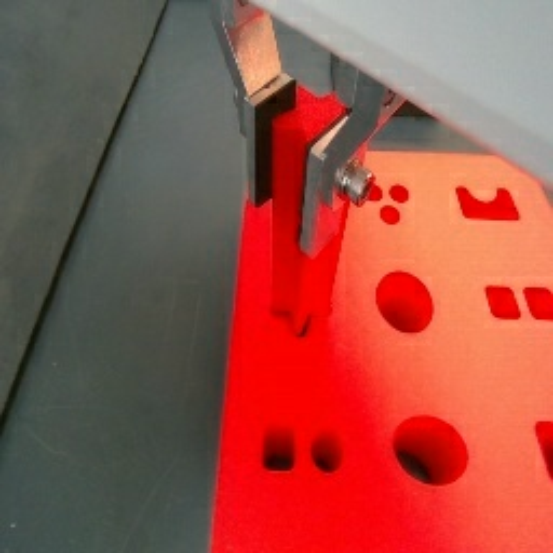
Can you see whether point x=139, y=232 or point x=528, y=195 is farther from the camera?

Point x=139, y=232

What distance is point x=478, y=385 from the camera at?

About 7.4 inches

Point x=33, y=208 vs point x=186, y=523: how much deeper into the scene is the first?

About 3.1 inches

